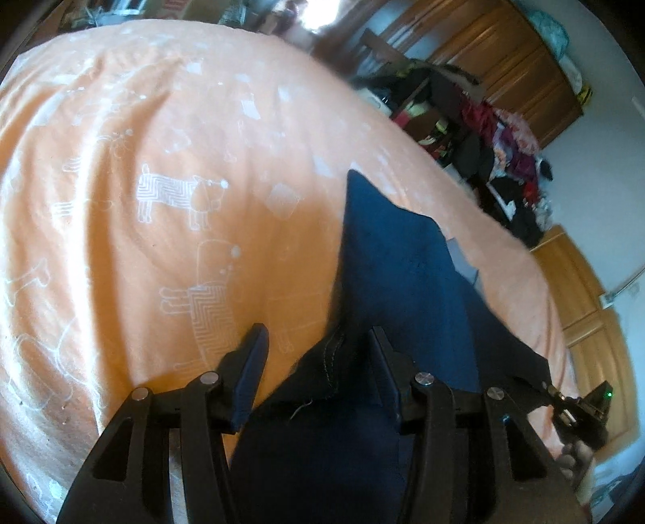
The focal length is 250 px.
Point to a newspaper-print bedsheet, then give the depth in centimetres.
No newspaper-print bedsheet in view, so I can't say.
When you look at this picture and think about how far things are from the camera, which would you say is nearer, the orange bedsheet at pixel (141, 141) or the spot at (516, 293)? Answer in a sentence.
Depth-wise, of the orange bedsheet at pixel (141, 141) and the spot at (516, 293), the nearer is the orange bedsheet at pixel (141, 141).
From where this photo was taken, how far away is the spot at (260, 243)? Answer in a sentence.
The z-distance from the camera to the spot at (260, 243) is 13.7 centimeters.
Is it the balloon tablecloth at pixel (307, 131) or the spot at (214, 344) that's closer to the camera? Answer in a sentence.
I'd need a view that shows the balloon tablecloth, and this one doesn't.
